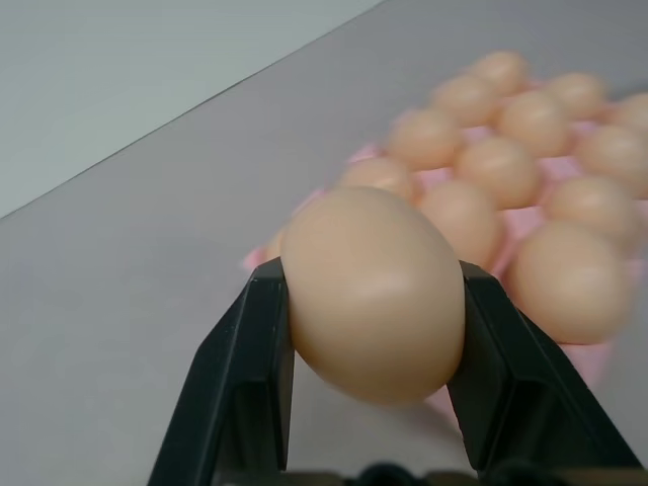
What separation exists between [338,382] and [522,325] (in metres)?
0.035

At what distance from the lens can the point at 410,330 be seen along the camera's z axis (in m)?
0.070

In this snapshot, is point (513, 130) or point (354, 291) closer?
point (354, 291)

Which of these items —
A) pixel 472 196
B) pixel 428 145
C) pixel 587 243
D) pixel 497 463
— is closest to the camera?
pixel 497 463

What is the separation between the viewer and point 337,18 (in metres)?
0.415

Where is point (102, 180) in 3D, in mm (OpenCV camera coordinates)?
(-146, -43, 260)

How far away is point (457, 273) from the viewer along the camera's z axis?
0.077 m

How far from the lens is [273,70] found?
34.8 cm

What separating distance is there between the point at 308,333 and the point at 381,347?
0.014 m

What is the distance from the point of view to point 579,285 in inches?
5.20

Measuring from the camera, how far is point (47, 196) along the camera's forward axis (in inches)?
9.92

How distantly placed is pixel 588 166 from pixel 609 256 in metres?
0.072

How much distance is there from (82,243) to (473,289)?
221 mm

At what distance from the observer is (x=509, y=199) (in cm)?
17.6

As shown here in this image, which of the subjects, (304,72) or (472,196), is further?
(304,72)

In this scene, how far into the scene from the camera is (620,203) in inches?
6.44

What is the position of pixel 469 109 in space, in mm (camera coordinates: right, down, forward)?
(81, -76, 221)

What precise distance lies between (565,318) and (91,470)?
17.8 cm

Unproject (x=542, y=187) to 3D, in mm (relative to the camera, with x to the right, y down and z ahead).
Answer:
(103, -27, 187)

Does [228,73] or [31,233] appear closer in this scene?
[31,233]

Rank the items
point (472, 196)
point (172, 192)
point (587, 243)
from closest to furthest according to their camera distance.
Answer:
1. point (587, 243)
2. point (472, 196)
3. point (172, 192)

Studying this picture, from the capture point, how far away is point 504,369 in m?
0.063
